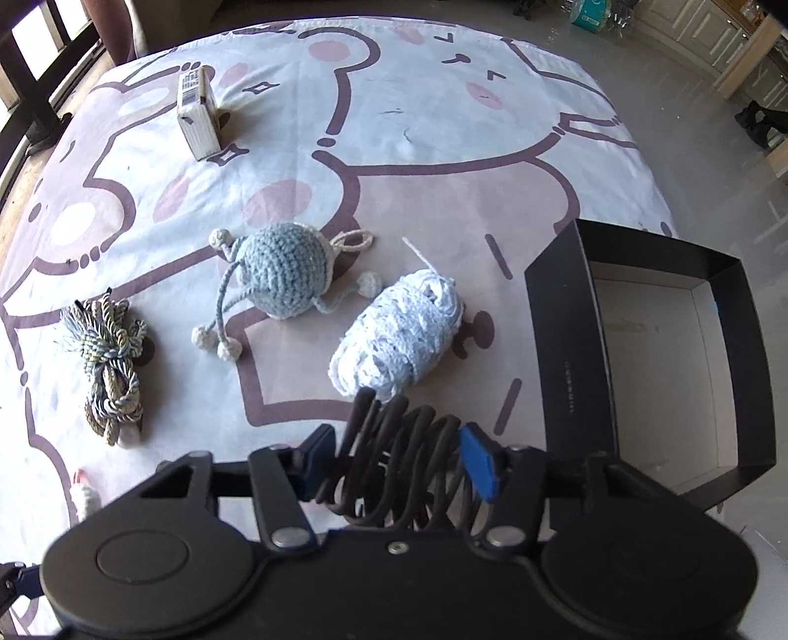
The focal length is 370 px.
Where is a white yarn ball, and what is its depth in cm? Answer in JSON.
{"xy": [398, 338], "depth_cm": 17.8}
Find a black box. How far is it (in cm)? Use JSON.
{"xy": [655, 369], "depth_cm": 23.7}
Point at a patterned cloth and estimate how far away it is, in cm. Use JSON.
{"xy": [466, 143], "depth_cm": 27.3}
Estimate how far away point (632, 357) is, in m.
0.24
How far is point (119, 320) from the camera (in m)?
0.18
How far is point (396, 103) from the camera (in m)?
0.28
